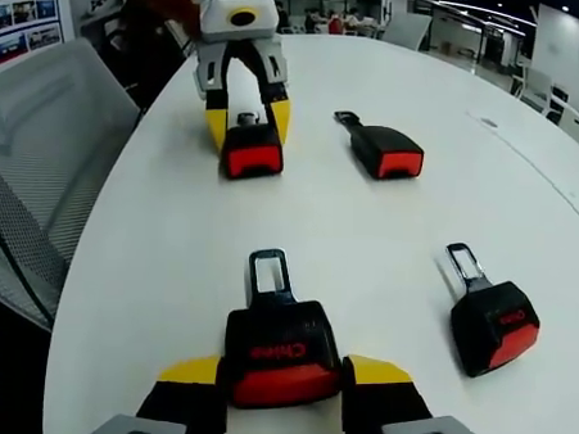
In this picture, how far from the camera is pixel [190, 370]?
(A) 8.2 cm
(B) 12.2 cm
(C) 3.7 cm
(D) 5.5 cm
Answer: (A) 8.2 cm
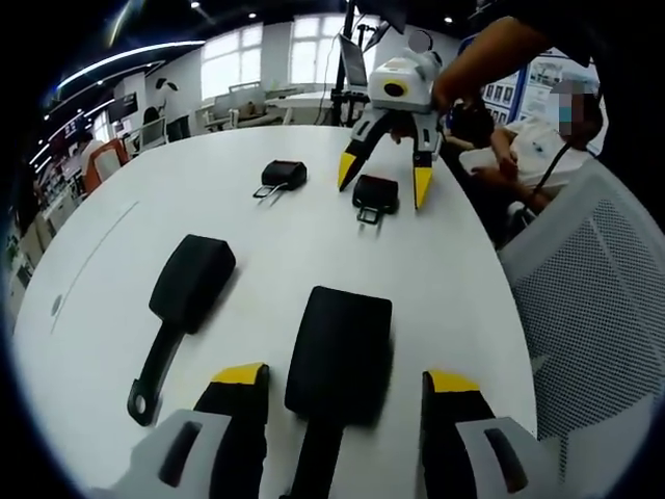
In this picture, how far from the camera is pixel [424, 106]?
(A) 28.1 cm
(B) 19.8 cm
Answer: (B) 19.8 cm
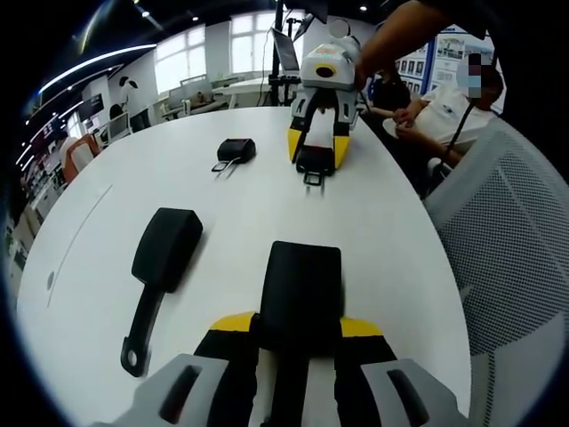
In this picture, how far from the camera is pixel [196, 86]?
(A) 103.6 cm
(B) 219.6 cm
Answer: (B) 219.6 cm
